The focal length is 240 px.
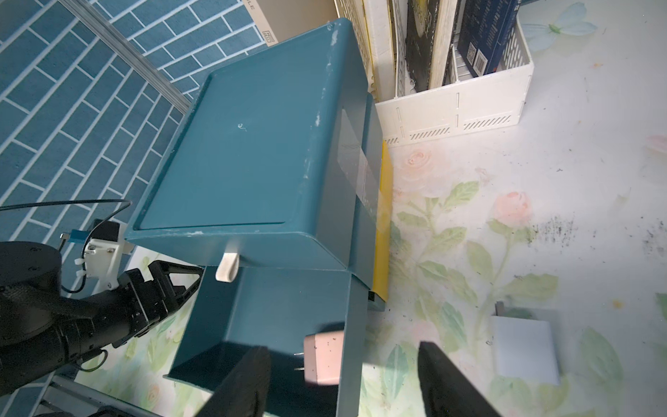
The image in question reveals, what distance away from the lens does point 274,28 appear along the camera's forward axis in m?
0.302

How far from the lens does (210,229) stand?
169mm

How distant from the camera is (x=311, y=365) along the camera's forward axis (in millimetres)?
221

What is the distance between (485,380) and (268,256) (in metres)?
0.257

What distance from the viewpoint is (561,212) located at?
0.948 ft

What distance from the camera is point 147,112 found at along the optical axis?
0.721m

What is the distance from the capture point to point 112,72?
2.140ft

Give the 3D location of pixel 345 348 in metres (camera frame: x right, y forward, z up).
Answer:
(0.010, 0.189, -0.104)

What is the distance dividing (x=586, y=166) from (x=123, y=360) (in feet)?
2.660

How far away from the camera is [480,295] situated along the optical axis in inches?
11.12

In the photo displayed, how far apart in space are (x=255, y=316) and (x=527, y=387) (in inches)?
11.81

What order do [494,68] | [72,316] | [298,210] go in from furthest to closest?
1. [494,68]
2. [72,316]
3. [298,210]

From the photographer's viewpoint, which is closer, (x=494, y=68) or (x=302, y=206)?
(x=302, y=206)

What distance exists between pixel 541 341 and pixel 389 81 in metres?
0.379

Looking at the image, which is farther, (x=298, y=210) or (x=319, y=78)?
(x=319, y=78)

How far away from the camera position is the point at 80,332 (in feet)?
0.754

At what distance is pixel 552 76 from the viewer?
14.72 inches

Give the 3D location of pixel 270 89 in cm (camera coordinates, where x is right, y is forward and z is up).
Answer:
(-5.8, 22.3, 10.1)

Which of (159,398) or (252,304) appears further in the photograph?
(159,398)

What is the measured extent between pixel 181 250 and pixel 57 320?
0.131 m

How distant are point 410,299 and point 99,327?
34.3 centimetres

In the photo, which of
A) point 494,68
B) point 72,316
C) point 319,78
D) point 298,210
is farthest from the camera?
point 494,68

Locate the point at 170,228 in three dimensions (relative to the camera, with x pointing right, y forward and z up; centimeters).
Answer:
(-12.8, 18.9, -1.5)
